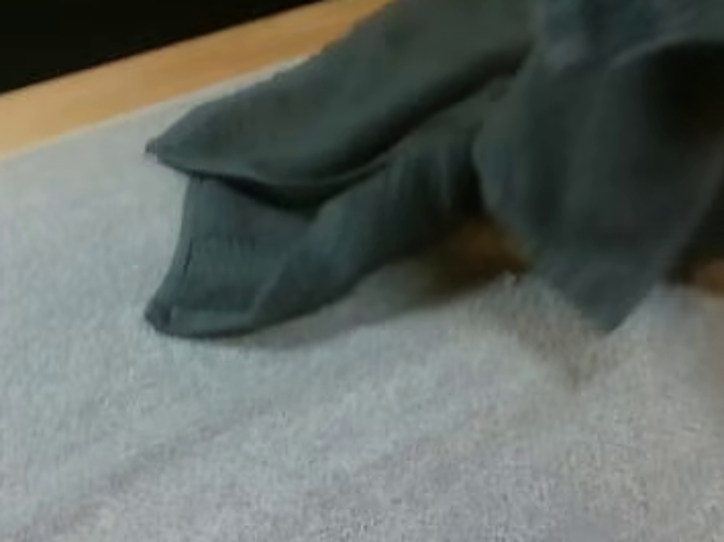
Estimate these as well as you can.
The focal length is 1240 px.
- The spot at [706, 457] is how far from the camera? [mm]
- Around 492 millimeters.
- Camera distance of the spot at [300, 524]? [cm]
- Around 45.5 centimeters.
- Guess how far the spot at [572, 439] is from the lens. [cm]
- Around 49.5 centimeters.
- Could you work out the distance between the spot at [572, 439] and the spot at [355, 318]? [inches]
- Around 4.3 inches.
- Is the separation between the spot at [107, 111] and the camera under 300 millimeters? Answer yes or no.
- No.
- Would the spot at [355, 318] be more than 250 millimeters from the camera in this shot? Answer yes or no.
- Yes.
